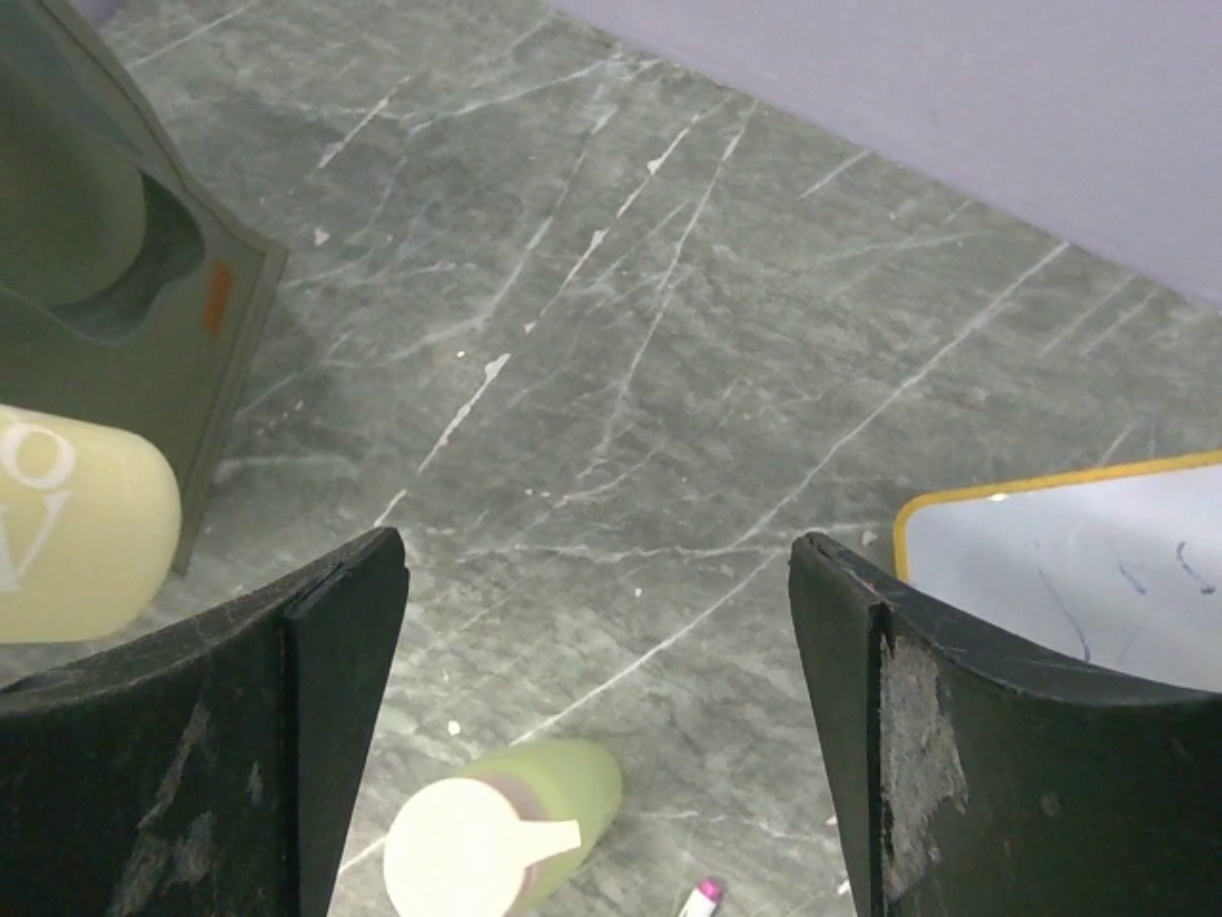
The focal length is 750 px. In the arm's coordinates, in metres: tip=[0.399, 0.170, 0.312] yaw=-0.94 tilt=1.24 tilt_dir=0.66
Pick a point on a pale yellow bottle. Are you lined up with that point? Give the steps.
Pale yellow bottle: at (90, 511)
Going straight down, the gripper lands at: (665, 665)
Offset right in the image: about -0.177 m
Offset up in the image: about 0.029 m
Image right, in the arm's axes = (cos(yaw), sin(yaw)) = (cos(-0.94), sin(-0.94)) = (0.590, -0.808)
Image up, in the arm's axes = (-sin(yaw), cos(yaw)) = (0.808, 0.590)
Move = offset right * image right + offset up * image up = -0.177 * (0.590, -0.808) + 0.029 * (0.808, 0.590) = (-0.081, 0.160) m
Goal = tip + move = (0.399, 0.170) + (-0.081, 0.160) = (0.318, 0.330) m
Distance to move = sqrt((-0.081)^2 + 0.160^2) = 0.179 m
Lined up (within 0.02 m)? 0.179 >= 0.02, so no
